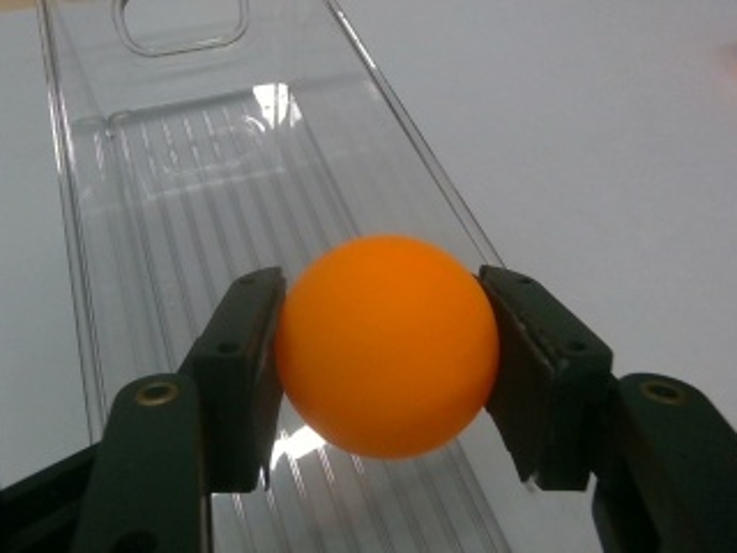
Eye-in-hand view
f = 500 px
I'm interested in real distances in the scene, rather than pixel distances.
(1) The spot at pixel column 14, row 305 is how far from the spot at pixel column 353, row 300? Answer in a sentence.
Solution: My estimate is 17.6 cm.
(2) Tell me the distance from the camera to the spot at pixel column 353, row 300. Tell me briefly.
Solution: Somewhere near 7.2 cm.
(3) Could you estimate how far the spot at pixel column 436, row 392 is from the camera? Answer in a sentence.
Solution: The spot at pixel column 436, row 392 sits about 7.0 cm away.
